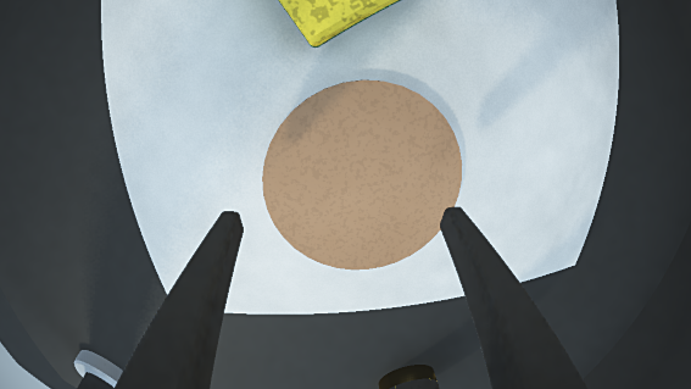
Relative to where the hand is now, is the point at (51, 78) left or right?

left

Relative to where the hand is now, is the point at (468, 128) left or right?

right

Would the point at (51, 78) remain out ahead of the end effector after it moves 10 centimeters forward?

no

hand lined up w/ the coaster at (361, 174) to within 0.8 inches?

yes

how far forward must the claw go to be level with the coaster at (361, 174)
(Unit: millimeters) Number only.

27

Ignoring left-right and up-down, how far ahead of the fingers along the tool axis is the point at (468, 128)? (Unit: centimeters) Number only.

3.8

